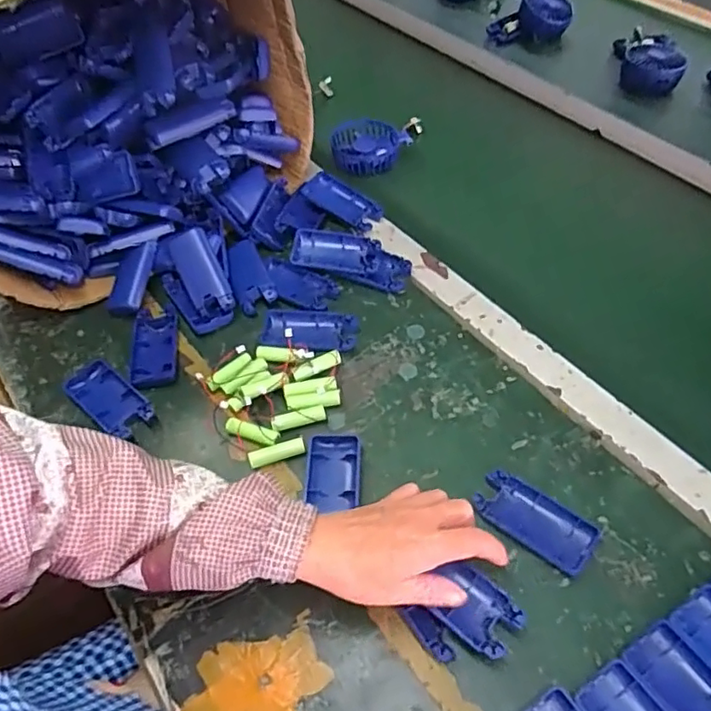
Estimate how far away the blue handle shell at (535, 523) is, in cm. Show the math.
Opposite edges: (485, 478), (593, 549)
Actual size ≈ 10.3 cm
Apparent size = √((593 - 485)² + (549 - 478)²) = 129 px
Focal length ≈ 590 px
Depth = focal length · actual size / apparent size = 590 · 10.3 / 129 = 47.1 cm
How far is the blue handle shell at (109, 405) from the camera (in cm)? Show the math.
Opposite edges: (69, 378), (132, 440)
Actual size ≈ 8.5 cm
Apparent size = √((132 - 69)² + (440 - 378)²) = 88 px
Depth = focal length · actual size / apparent size = 590 · 8.5 / 88 = 57.0 cm
